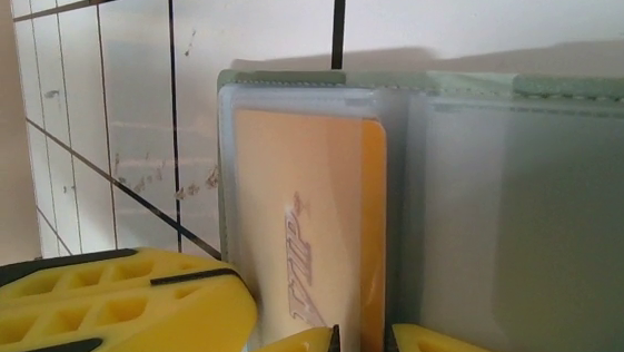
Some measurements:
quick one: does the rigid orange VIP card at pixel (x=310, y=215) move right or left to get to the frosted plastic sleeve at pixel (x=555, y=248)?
right
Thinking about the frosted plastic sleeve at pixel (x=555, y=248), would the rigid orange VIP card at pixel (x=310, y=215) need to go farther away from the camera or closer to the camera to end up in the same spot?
closer
